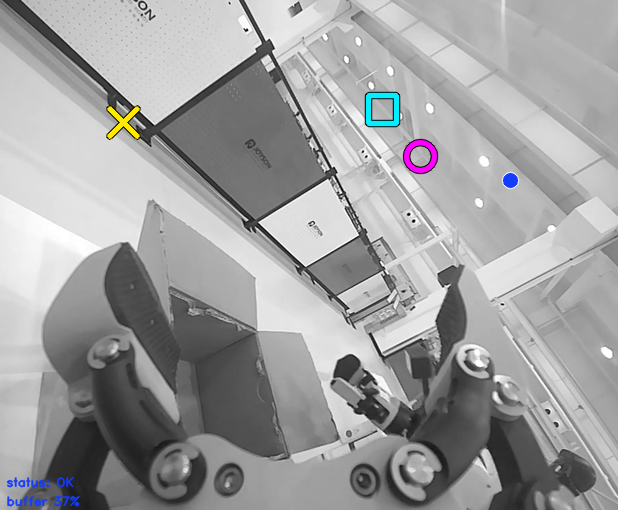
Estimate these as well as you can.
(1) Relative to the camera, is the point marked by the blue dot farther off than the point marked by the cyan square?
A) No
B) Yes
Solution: A
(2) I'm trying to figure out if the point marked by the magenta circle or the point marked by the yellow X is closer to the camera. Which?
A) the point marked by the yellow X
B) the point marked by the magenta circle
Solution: A
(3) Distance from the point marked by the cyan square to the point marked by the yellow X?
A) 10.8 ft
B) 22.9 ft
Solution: B
